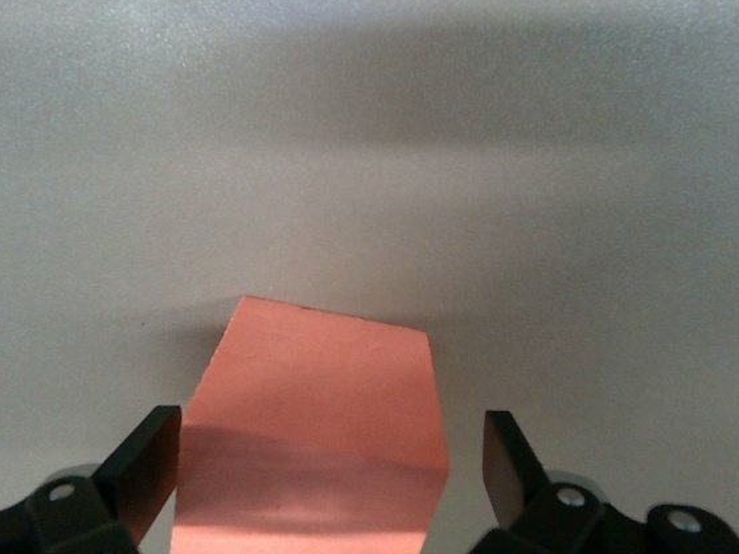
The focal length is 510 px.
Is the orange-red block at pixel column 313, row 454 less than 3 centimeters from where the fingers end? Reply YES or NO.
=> NO.
